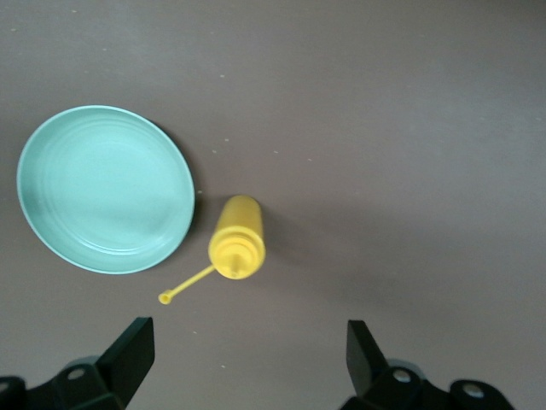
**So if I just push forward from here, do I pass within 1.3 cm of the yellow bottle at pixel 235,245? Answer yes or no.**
no

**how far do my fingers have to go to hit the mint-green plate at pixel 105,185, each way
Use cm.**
19.2 to the left / 5.7 up / 24.2 forward

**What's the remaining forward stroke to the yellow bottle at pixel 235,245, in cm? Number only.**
11.2

